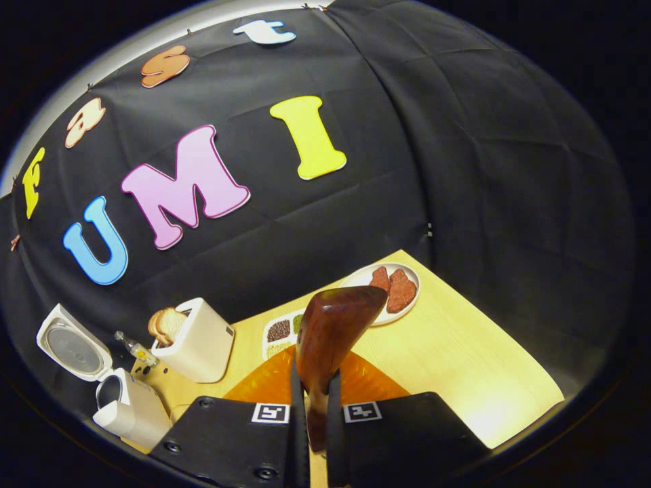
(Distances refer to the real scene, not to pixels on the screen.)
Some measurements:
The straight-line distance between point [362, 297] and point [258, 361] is 47 centimeters.
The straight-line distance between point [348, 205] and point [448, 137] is 43 centimeters.
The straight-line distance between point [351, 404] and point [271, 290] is 66 centimeters.
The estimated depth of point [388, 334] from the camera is 38 centimeters.
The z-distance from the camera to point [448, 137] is 52 centimeters.
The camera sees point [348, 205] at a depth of 69 centimeters.
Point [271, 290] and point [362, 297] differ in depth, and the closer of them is point [362, 297].
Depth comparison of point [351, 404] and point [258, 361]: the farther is point [258, 361].
